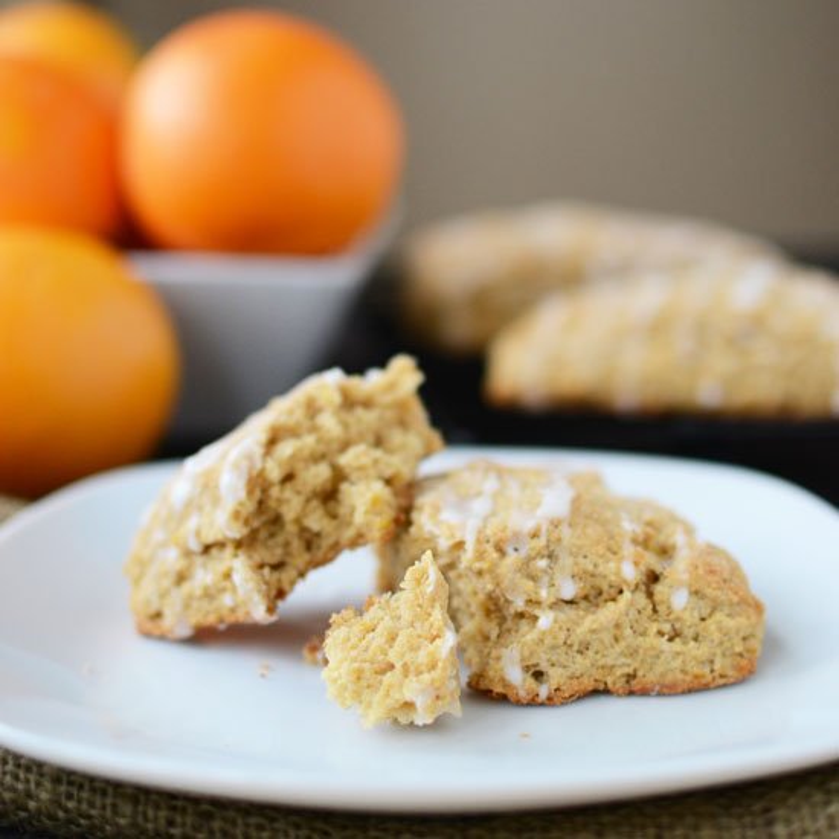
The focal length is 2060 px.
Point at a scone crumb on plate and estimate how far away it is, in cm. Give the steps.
Position in the image: (397, 653)
Edges: (368, 726), (432, 556)
Apparent size = sqrt((432 - 368)**2 + (726 - 556)**2) = 182 px
Real size ~ 3.3 cm
Depth = focal length * real size / apparent size = 2060 * 3.3 / 182 = 37.4 cm
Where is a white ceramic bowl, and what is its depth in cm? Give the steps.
Position in the image: (253, 324)
Edges: (171, 424), (394, 229)
Apparent size = sqrt((394 - 171)**2 + (424 - 229)**2) = 296 px
Real size ~ 8.1 cm
Depth = focal length * real size / apparent size = 2060 * 8.1 / 296 = 56.4 cm
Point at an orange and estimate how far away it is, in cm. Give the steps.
Position in the image: (257, 136)
Edges: (125, 127), (400, 151)
Apparent size = sqrt((400 - 125)**2 + (151 - 127)**2) = 276 px
Real size ~ 7.4 cm
Depth = focal length * real size / apparent size = 2060 * 7.4 / 276 = 55.2 cm
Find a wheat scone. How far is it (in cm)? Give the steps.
Position in the image: (578, 588)
Edges: (405, 527), (758, 649)
Apparent size = sqrt((758 - 405)**2 + (649 - 527)**2) = 373 px
Real size ~ 7.1 cm
Depth = focal length * real size / apparent size = 2060 * 7.1 / 373 = 39.2 cm
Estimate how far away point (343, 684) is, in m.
0.37
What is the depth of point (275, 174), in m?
0.55
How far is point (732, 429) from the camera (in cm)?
51.4
